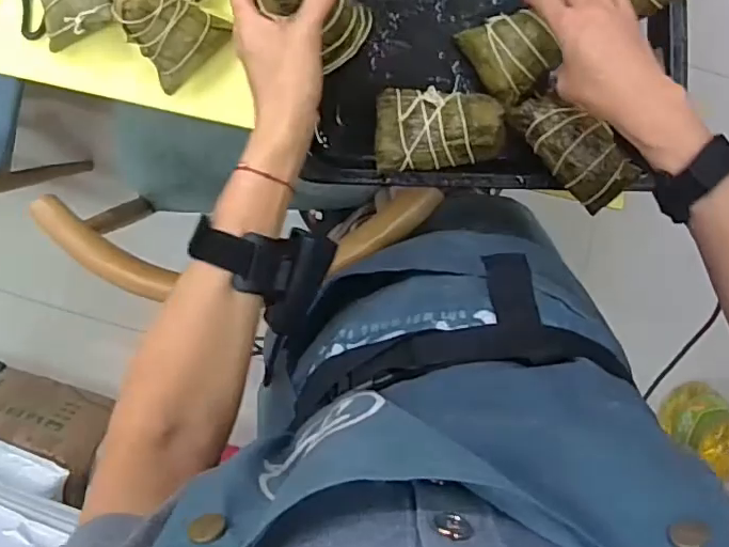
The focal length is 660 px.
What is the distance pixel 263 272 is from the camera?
395mm

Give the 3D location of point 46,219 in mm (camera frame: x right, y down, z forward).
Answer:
(-335, -47, 636)

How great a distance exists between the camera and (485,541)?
0.717ft

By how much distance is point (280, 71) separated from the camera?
392mm

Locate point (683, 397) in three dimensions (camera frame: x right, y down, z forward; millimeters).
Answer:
(732, 314, 1380)

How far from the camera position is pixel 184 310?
36.5 cm

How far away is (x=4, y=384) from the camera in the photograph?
1354 millimetres

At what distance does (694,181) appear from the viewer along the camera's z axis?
350 millimetres

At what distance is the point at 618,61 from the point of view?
1.248ft

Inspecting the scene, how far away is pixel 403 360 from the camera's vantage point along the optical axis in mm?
388

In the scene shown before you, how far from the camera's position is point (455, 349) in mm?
386
